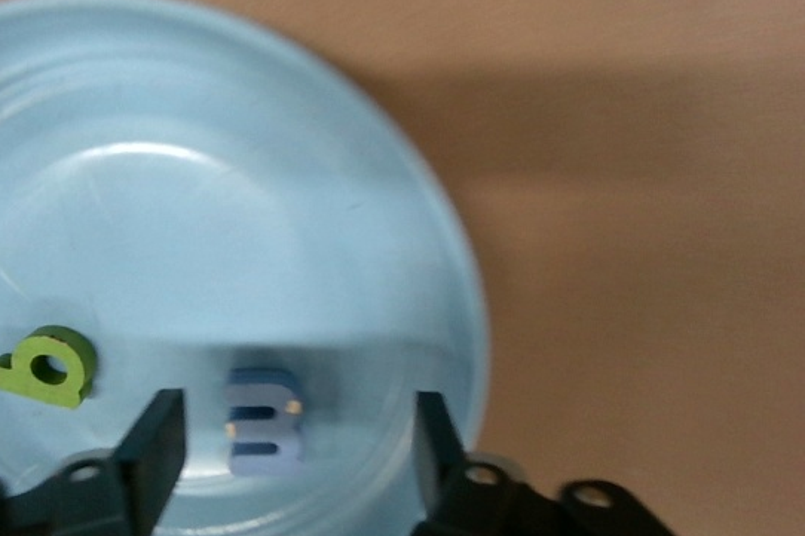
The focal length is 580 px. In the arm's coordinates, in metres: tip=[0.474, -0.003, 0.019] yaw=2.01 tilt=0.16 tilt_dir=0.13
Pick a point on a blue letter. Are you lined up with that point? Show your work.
Blue letter: pixel (263, 419)
Going straight down, the gripper lands at: (303, 410)
Error right in the image ≈ -0.012 m
Error up in the image ≈ -0.002 m
Image right, in the arm's axes = (cos(yaw), sin(yaw)) = (cos(2.01), sin(2.01)) = (-0.425, 0.905)
Image up, in the arm's axes = (-sin(yaw), cos(yaw)) = (-0.905, -0.425)
Move = error right × image right + error up × image up = -0.012 × (-0.425, 0.905) + (-0.002) × (-0.905, -0.425) = (0.007, -0.010) m
New position = tip + move = (0.474, -0.003) + (0.007, -0.010) = (0.481, -0.013) m
Distance to move = √(0.007² + (-0.010)²) = 0.012 m
Lined up (within 0.02 m)? 0.012 < 0.02, so yes
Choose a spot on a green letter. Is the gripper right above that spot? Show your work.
Green letter: pixel (42, 365)
Going straight down, the gripper lands at: (303, 410)
Error right in the image ≈ -0.082 m
Error up in the image ≈ 0.013 m
Image right, in the arm's axes = (cos(yaw), sin(yaw)) = (cos(2.01), sin(2.01)) = (-0.425, 0.905)
Image up, in the arm's axes = (-sin(yaw), cos(yaw)) = (-0.905, -0.425)
Move = error right × image right + error up × image up = -0.082 × (-0.425, 0.905) + 0.013 × (-0.905, -0.425) = (0.023, -0.080) m
New position = tip + move = (0.474, -0.003) + (0.023, -0.080) = (0.497, -0.083) m
Distance to move = √(0.023² + (-0.080)²) = 0.083 m
Lined up (within 0.02 m)? 0.083 ≥ 0.02, so no
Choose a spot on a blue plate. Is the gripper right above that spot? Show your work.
Blue plate: pixel (345, 155)
Going straight down, the gripper lands at: (303, 410)
Error right in the image ≈ 0.014 m
Error up in the image ≈ 0.080 m
Image right, in the arm's axes = (cos(yaw), sin(yaw)) = (cos(2.01), sin(2.01)) = (-0.425, 0.905)
Image up, in the arm's axes = (-sin(yaw), cos(yaw)) = (-0.905, -0.425)
Move = error right × image right + error up × image up = 0.014 × (-0.425, 0.905) + 0.080 × (-0.905, -0.425) = (-0.078, -0.021) m
New position = tip + move = (0.474, -0.003) + (-0.078, -0.021) = (0.396, -0.024) m
Distance to move = √((-0.078)² + (-0.021)²) = 0.081 m
Lined up (within 0.02 m)? 0.081 ≥ 0.02, so no
